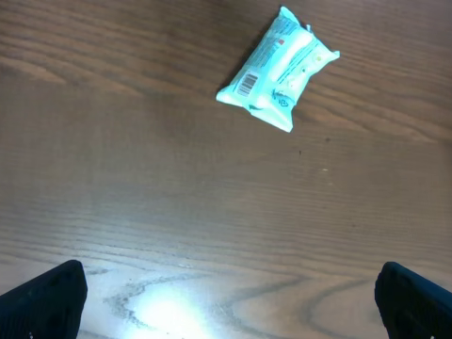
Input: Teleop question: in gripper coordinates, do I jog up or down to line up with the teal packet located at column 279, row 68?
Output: up
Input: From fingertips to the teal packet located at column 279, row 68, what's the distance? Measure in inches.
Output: ~10.5in
